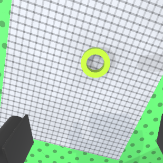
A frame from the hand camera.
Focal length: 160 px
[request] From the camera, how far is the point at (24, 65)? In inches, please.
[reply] 12.3 inches
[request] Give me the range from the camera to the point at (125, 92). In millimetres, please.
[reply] 319 millimetres
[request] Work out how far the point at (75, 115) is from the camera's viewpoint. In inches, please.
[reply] 13.4 inches
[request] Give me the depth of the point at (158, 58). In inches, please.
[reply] 11.6 inches
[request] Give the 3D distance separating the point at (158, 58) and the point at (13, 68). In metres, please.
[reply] 0.273 metres
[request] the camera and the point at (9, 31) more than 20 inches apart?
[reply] no
